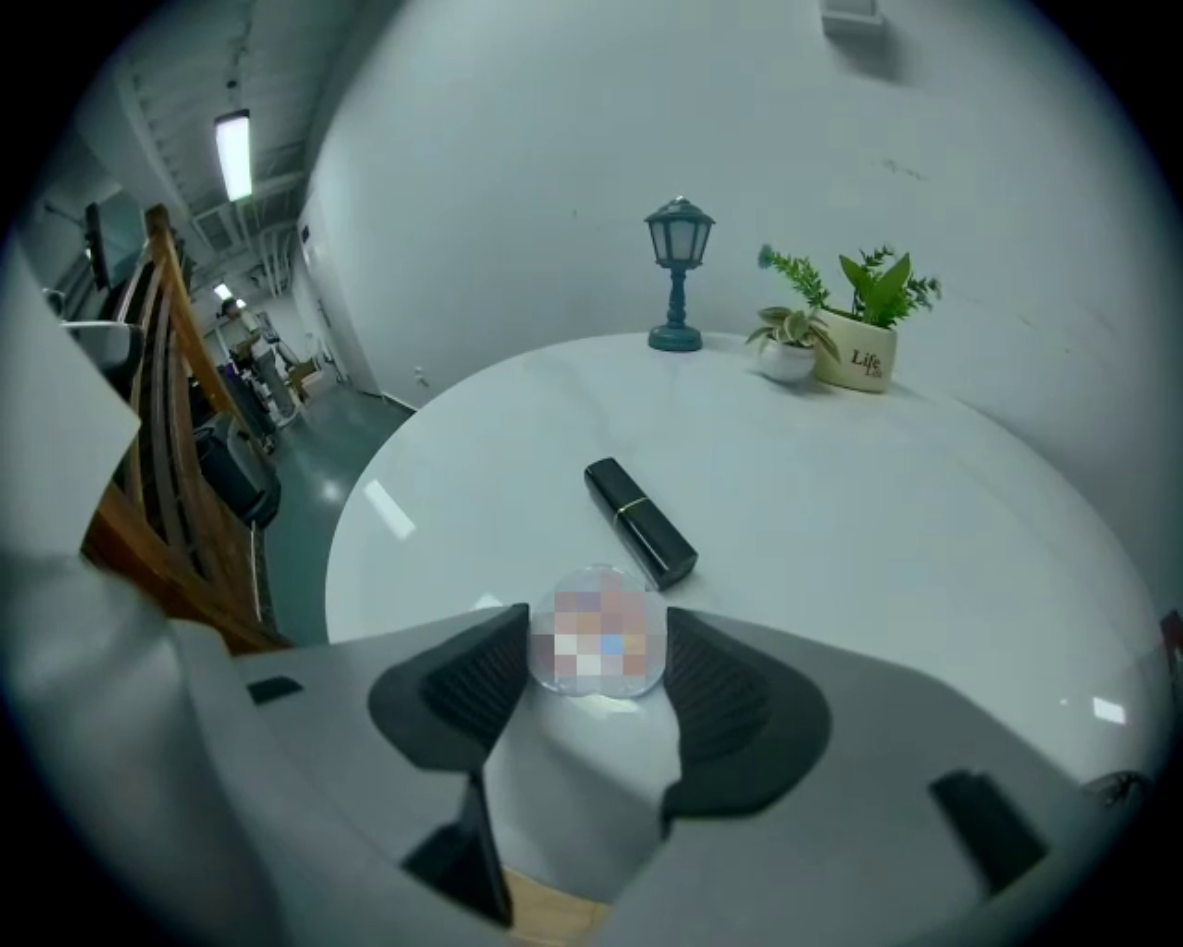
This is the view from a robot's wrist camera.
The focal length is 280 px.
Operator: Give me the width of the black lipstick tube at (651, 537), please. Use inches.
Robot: 0.8 inches
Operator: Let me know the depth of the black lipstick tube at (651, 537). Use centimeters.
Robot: 12.0 centimeters
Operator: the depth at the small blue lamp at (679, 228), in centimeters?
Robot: 25.1 centimeters
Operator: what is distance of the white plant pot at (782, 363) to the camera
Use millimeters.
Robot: 248 millimeters
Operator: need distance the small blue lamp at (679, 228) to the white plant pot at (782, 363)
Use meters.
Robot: 0.192 meters
